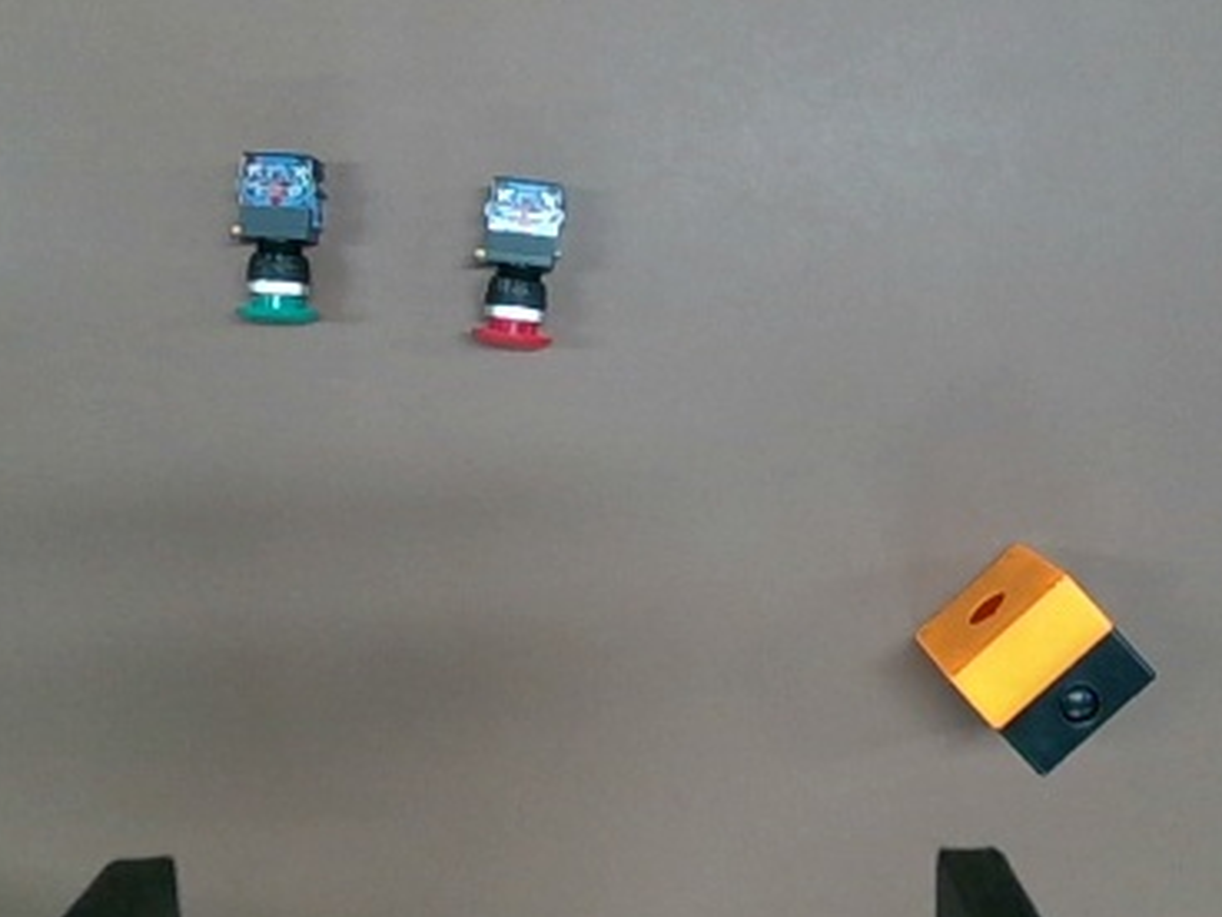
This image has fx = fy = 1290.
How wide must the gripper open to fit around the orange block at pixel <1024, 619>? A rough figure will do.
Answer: 7 cm
